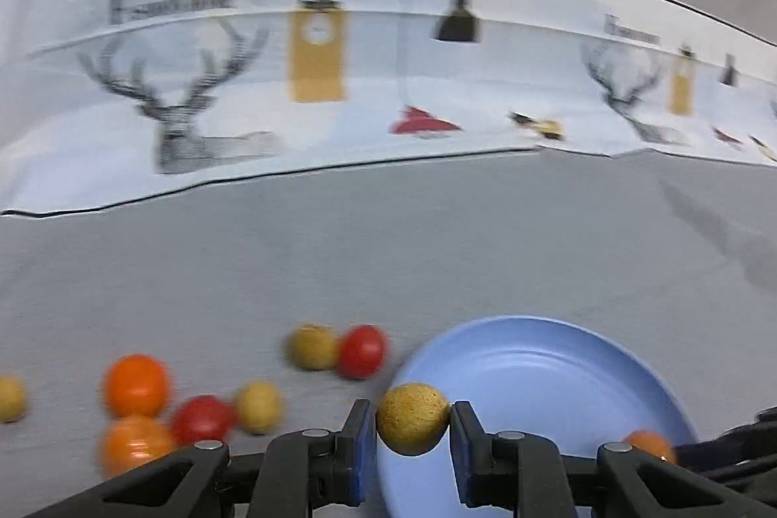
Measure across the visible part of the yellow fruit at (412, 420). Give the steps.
Real size ≈ 2.1 cm
Endpoints: (407, 455), (418, 383)
Apparent size = sqrt((418 - 407)^2 + (455 - 383)^2) = 73 px
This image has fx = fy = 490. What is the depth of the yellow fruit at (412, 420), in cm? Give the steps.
Depth = focal length * real size / apparent size = 490 * 2.1 / 73 = 14.1 cm
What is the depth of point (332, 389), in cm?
29.0
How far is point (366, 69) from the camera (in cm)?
52.2
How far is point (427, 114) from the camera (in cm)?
53.4
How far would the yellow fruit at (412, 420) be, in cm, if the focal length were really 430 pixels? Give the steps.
Depth = focal length * real size / apparent size = 430 * 2.1 / 73 = 12.4 cm
